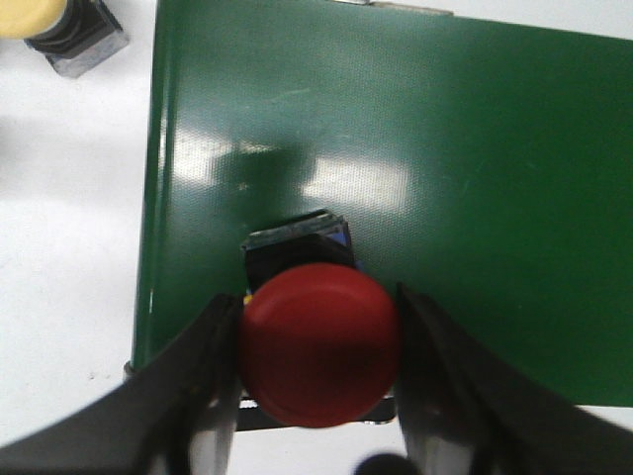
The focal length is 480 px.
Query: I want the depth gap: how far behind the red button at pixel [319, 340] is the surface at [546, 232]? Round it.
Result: Approximately 8 cm.
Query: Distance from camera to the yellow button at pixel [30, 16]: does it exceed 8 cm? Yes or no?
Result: Yes.
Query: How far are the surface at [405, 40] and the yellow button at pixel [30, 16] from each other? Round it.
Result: Approximately 14 cm.
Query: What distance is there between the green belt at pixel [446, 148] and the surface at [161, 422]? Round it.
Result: Approximately 15 cm.
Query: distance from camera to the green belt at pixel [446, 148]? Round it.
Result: Approximately 19 cm.
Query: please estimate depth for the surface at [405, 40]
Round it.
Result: Approximately 18 cm.
